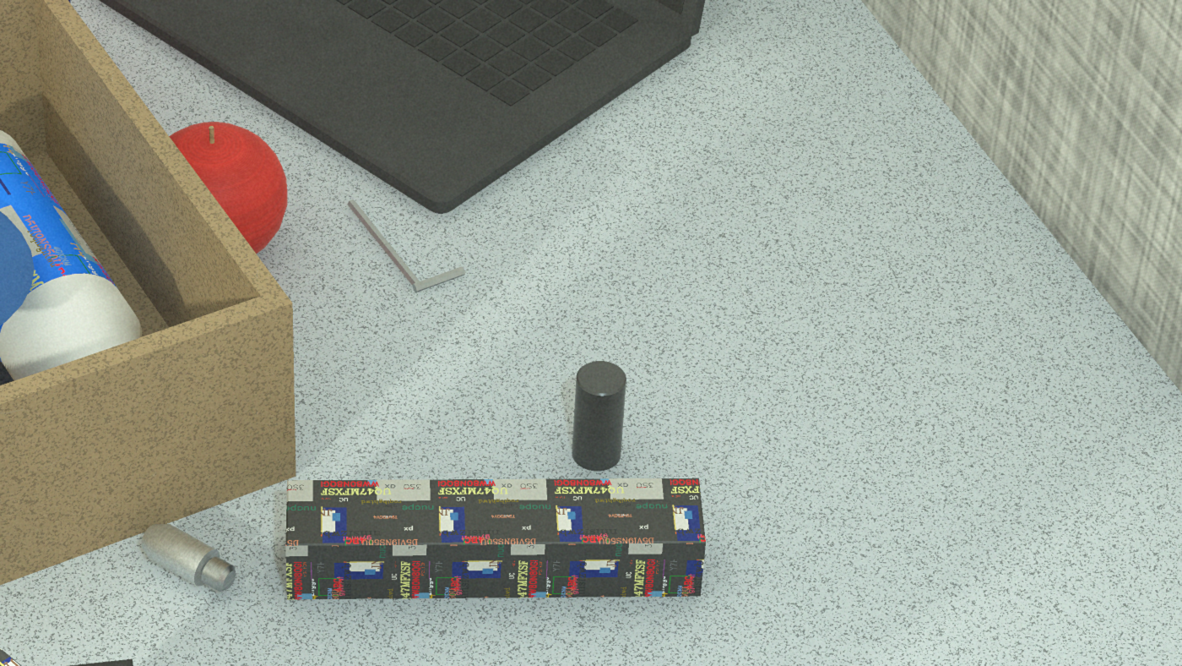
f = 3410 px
Question: What's the distance from my viewpoint to the hex key seen at column 397, row 258?
Answer: 186 centimetres

Question: Based on this photo, what's the distance between the spot at column 231, row 98 and the cylinder seen at column 599, row 415?
Answer: 36 centimetres

Question: what is distance between the plug seen at column 187, row 557 and the hex key seen at column 397, row 258
Answer: 26 centimetres

Question: Depth to the box seen at column 494, row 538, please.
Answer: 166 centimetres

Question: If I'm looking through this camera, how far away is the spot at column 1018, row 522?
Answer: 174 centimetres

Question: I want to know how far the spot at column 231, row 98 is from the camera.
Answer: 196 centimetres

